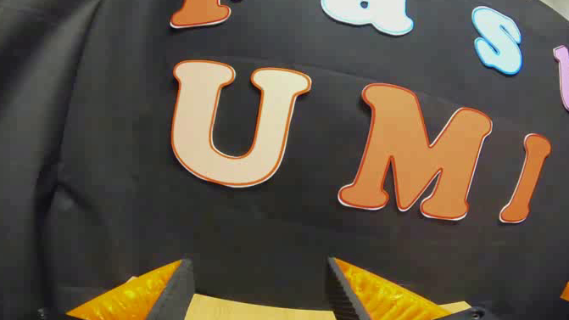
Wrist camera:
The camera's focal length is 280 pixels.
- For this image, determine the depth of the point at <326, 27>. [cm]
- 58.8 centimetres
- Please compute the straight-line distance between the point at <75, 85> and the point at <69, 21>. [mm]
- 204 millimetres
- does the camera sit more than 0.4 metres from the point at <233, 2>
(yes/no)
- yes
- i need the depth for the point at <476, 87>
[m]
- 0.554 metres
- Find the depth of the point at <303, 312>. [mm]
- 678 millimetres
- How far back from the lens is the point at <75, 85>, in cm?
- 51.7 centimetres
